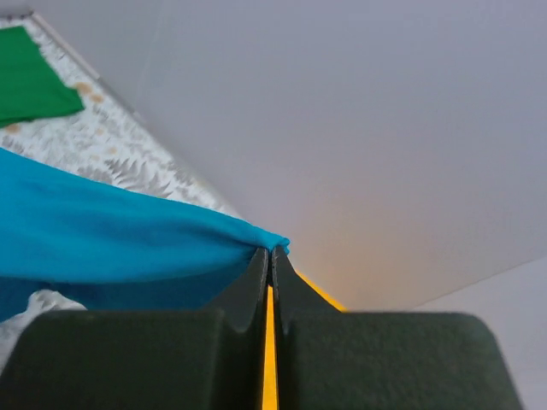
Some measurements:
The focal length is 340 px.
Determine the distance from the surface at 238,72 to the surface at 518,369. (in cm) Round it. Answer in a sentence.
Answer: From the surface at 238,72 to the surface at 518,369 it is 66cm.
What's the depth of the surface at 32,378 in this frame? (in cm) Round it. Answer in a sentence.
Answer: Looking through the camera, the surface at 32,378 is about 3cm away.
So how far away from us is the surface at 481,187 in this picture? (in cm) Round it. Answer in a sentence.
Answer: From where the picture was taken, the surface at 481,187 is about 54cm away.
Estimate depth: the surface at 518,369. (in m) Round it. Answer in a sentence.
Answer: From the viewpoint of this photo, the surface at 518,369 is 0.44m away.
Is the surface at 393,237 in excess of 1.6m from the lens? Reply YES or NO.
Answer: NO
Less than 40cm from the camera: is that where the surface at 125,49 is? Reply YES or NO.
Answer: NO
